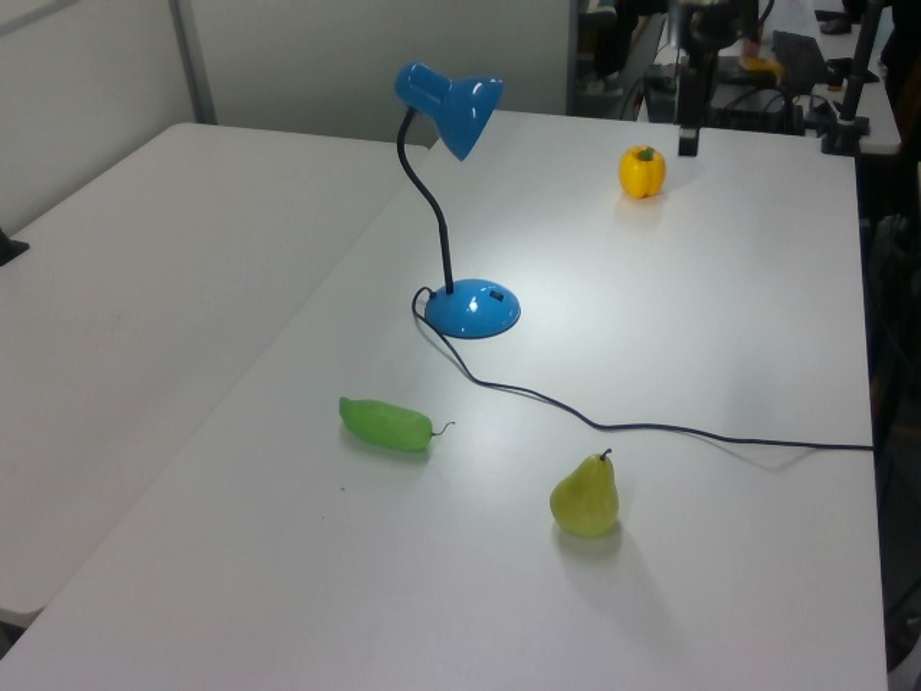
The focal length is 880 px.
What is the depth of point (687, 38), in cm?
93.6
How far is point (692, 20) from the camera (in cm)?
92.4
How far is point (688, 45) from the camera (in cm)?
94.0
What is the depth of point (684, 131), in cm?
97.4
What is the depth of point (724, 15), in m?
0.919
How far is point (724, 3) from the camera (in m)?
0.940
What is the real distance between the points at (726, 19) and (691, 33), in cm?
3.7
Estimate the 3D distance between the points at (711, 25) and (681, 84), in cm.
6.7
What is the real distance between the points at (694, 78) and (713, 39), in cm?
4.8
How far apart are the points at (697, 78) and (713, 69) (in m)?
0.052
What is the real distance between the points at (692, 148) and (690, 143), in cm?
1.2
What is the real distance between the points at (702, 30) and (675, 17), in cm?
3.4
